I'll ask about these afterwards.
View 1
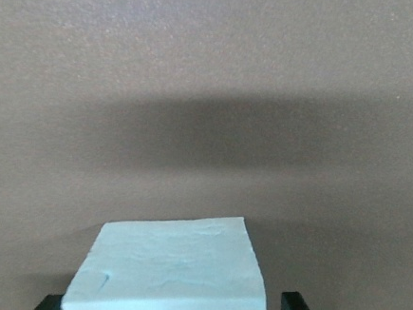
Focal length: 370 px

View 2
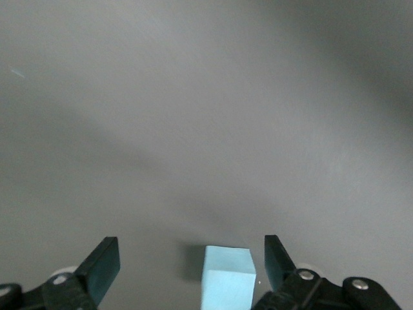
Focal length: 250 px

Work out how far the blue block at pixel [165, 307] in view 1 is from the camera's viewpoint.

Depth: 4.0 in.

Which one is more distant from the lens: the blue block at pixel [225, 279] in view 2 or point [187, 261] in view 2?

Point [187, 261] in view 2, by depth.

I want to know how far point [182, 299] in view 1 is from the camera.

Estimated at 4.0 in.

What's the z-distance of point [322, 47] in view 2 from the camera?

12.2 in or so.

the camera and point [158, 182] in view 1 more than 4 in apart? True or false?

true

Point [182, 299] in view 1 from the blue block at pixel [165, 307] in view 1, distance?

Somewhere around 0.2 in.

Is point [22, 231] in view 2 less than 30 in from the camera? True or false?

true

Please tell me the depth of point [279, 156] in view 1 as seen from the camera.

6.0 in from the camera.

